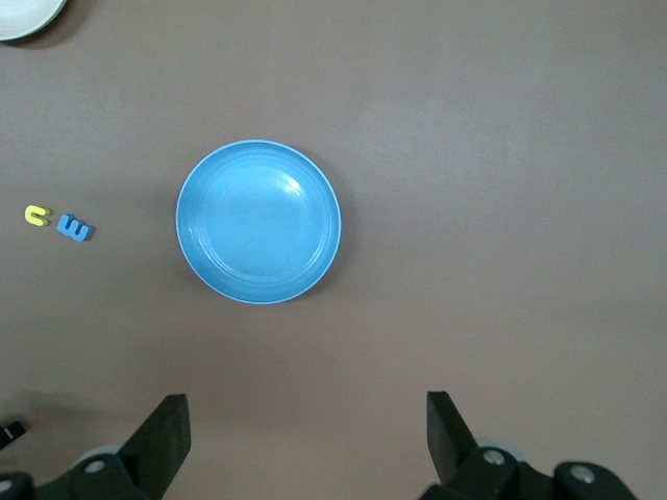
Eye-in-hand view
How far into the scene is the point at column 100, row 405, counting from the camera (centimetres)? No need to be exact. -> around 56 cm
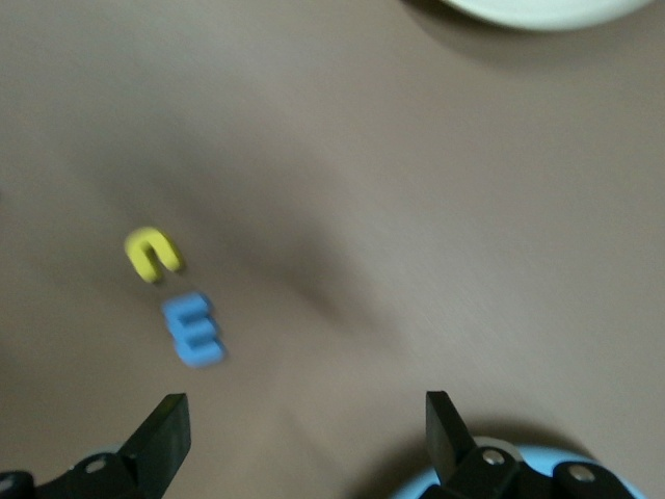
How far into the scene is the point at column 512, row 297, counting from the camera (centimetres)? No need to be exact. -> around 23 cm
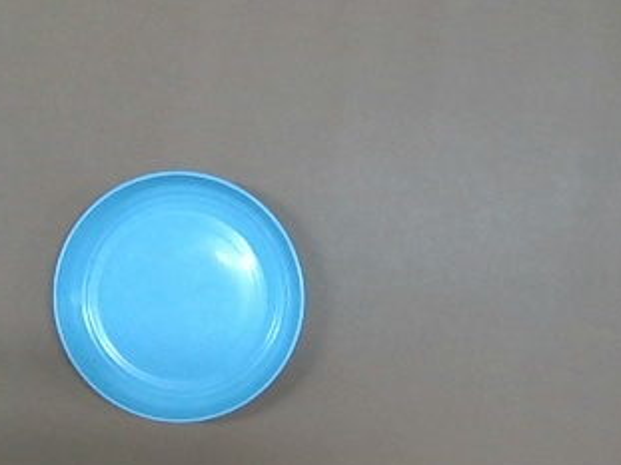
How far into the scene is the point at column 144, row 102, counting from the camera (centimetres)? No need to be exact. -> around 64 cm
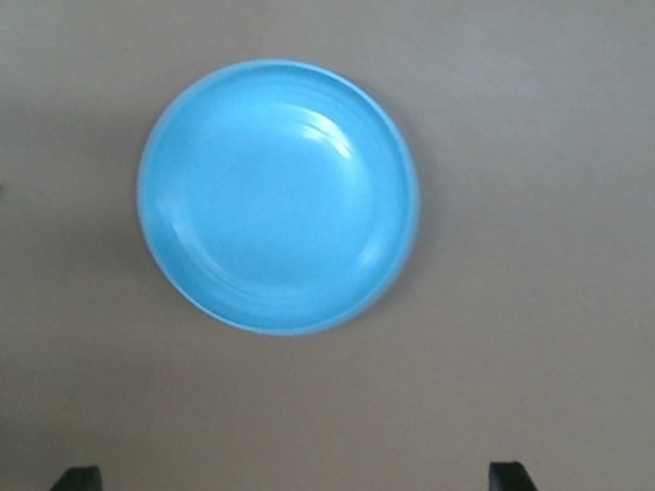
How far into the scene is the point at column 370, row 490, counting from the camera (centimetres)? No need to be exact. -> around 54 cm
